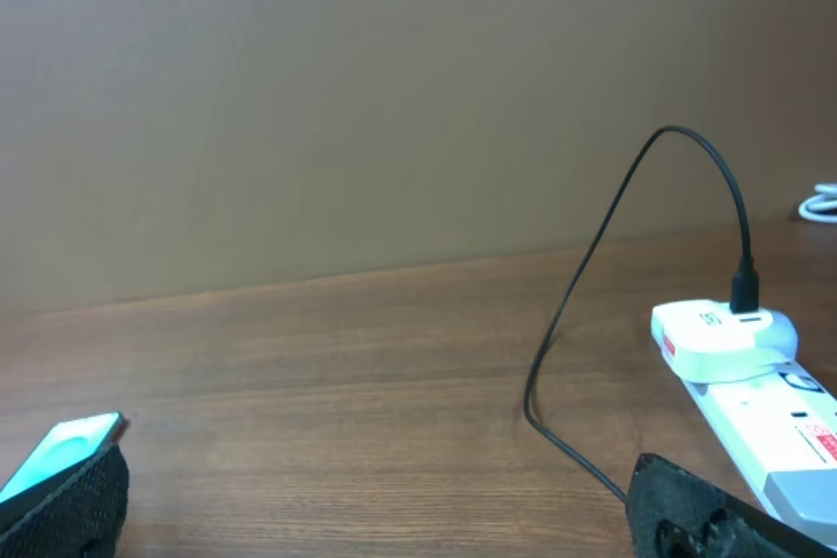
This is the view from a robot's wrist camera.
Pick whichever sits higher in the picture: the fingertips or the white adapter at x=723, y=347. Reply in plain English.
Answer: In the picture, the white adapter at x=723, y=347 appears higher than the fingertips.
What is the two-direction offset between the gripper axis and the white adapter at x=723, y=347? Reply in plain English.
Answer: Move the gripper 20.6 cm to the right and 9.0 cm down.
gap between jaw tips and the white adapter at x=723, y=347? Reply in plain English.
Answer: 29.8 cm away.
